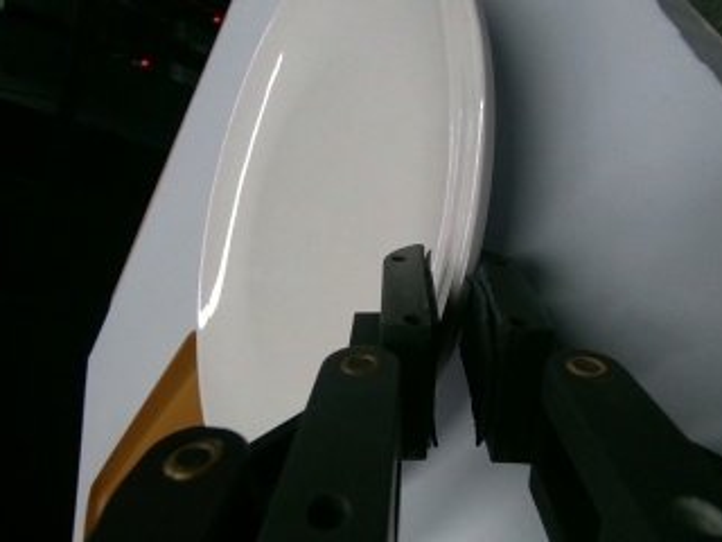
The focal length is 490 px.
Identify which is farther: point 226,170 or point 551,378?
point 226,170

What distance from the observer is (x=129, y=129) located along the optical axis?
1273 mm

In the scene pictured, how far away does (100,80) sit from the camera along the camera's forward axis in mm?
1266

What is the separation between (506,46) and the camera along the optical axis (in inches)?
5.17

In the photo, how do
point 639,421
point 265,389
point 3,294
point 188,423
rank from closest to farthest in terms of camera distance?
point 639,421, point 265,389, point 188,423, point 3,294

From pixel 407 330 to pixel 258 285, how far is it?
0.521ft

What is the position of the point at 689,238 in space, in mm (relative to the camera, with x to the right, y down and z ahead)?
(60, -6, 85)

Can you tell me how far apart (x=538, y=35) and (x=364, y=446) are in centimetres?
11.4

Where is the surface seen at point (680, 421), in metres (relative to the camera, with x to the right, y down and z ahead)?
(0.057, 0.027, 0.082)

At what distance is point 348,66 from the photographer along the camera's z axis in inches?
7.42

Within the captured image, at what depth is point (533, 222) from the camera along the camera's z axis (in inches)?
4.51

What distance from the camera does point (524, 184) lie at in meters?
0.119

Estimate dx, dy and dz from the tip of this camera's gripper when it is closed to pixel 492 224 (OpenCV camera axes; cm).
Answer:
(1.6, -1.9, 1.5)

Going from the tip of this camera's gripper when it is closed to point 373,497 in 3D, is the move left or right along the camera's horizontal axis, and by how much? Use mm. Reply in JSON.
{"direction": "left", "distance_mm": 17}

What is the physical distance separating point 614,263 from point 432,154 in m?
0.058

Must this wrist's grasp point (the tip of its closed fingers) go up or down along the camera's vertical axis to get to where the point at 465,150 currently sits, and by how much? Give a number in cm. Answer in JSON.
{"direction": "up", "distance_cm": 2.9}

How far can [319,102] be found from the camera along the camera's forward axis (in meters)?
0.205

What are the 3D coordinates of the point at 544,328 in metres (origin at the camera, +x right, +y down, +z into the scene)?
(0.027, 0.008, 0.069)

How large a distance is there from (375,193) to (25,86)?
1.590 m

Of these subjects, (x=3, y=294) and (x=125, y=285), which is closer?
(x=125, y=285)

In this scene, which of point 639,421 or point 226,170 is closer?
point 639,421

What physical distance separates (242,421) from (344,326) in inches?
2.56

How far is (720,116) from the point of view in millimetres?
83

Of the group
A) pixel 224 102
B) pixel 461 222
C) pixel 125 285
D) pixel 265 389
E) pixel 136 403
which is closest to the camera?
pixel 461 222

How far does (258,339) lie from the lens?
213mm

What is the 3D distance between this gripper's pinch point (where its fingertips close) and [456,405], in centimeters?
2.5

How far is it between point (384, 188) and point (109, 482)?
1.505 ft
